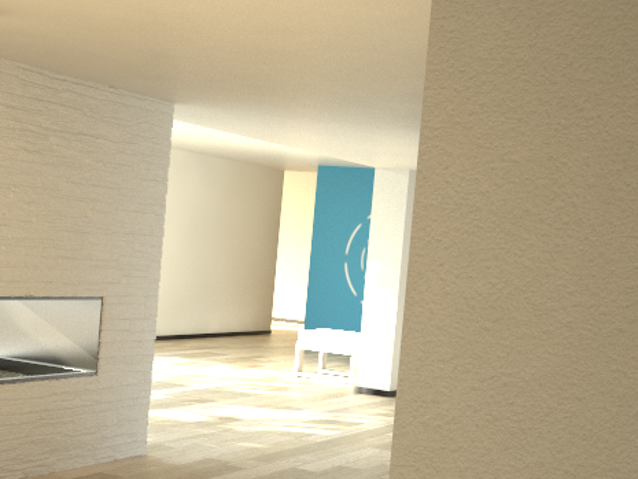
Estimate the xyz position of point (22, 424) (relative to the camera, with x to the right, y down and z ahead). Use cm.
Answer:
(-142, 89, 576)

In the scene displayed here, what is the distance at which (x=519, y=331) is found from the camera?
6.85 ft

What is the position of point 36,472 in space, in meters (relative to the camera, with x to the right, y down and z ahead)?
(-1.38, 1.14, 5.87)

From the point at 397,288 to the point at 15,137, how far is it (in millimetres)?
5308

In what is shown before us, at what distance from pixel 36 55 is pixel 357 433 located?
3912 mm

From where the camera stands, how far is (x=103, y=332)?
6.28 meters

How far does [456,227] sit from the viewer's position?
2148 millimetres

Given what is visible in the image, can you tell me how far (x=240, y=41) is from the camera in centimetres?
444

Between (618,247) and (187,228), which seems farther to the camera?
(187,228)

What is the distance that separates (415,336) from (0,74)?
12.4 feet

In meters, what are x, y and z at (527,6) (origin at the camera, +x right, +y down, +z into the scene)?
(0.36, -0.40, 2.11)

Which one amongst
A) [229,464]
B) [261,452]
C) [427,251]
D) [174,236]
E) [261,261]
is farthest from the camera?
[261,261]

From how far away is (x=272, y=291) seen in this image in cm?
1624

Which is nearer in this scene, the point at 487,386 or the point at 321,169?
the point at 487,386

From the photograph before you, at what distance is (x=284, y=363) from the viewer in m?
12.6

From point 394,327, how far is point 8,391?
5177 mm

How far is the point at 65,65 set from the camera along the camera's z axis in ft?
18.0

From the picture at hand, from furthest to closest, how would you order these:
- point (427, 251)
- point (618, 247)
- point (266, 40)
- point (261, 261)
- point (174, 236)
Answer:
1. point (261, 261)
2. point (174, 236)
3. point (266, 40)
4. point (427, 251)
5. point (618, 247)

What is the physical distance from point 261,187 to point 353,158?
242 inches

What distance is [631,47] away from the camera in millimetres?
2028

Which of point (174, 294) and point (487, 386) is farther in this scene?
point (174, 294)

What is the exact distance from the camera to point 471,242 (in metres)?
2.13

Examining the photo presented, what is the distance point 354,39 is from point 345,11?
47cm
